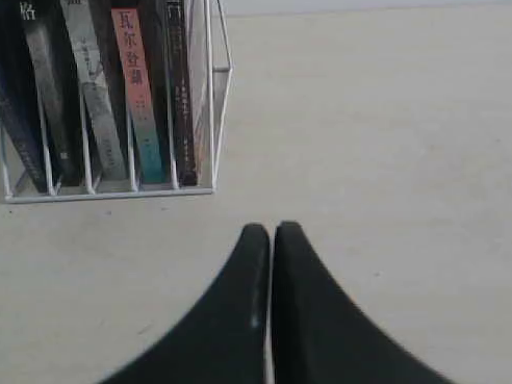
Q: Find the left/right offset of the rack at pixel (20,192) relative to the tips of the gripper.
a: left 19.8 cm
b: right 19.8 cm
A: a
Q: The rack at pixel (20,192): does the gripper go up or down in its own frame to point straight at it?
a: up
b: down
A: b
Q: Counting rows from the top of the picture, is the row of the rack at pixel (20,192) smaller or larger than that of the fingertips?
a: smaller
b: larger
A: a
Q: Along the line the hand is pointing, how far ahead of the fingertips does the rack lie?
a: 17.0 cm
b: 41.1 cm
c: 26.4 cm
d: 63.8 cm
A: c
